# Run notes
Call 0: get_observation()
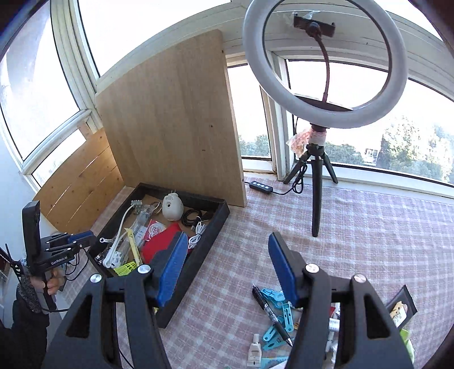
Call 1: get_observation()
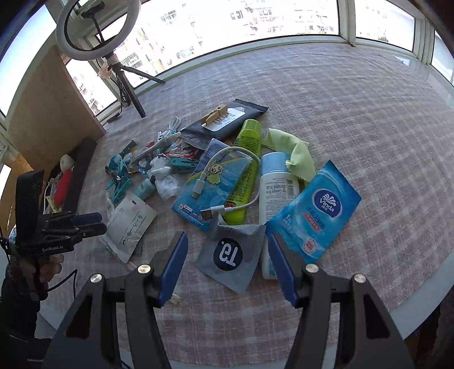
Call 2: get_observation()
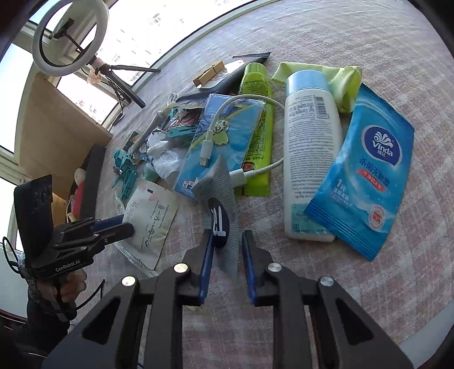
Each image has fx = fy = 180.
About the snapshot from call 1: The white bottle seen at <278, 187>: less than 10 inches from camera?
Yes

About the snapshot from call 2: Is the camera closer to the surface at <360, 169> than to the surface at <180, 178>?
Yes

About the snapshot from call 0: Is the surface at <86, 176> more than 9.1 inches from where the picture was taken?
Yes

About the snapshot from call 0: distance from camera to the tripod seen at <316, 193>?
12.2 inches, roughly.

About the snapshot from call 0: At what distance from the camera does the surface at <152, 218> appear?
19.3 inches, roughly.

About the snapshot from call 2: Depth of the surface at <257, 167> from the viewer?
Its depth is about 5.7 inches.

